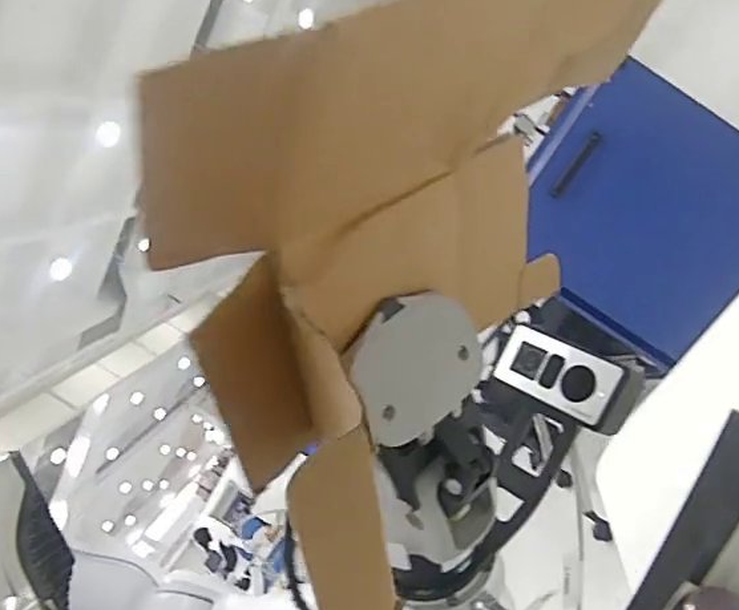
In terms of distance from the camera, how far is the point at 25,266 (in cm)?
530.2

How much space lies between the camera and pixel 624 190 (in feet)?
4.178

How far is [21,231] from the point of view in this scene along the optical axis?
5.094 metres

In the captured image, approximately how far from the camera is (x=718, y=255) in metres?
1.264

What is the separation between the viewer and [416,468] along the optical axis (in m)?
0.253

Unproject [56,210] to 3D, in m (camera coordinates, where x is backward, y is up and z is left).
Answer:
(-5.319, 0.784, 2.527)

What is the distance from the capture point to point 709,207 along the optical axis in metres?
1.250

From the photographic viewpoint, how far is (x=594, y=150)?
1.277 m

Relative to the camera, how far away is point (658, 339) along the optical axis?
4.342 feet

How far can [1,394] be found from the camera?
5597 mm

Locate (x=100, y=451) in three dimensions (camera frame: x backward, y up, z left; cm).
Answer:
(-559.5, -131.1, 239.5)

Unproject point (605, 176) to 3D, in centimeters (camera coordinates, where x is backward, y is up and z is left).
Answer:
(-127.8, 23.3, -44.7)
